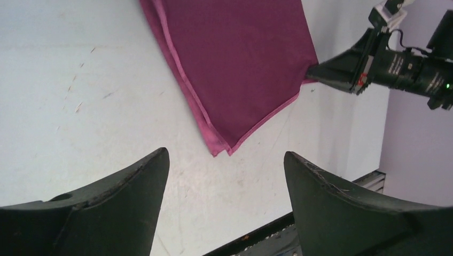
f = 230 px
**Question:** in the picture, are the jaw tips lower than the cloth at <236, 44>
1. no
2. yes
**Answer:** 2. yes

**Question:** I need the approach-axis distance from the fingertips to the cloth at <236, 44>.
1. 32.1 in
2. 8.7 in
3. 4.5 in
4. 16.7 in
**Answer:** 2. 8.7 in

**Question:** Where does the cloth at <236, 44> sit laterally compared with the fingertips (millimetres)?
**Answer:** right: 16 mm

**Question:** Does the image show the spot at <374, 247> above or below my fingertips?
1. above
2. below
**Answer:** 2. below

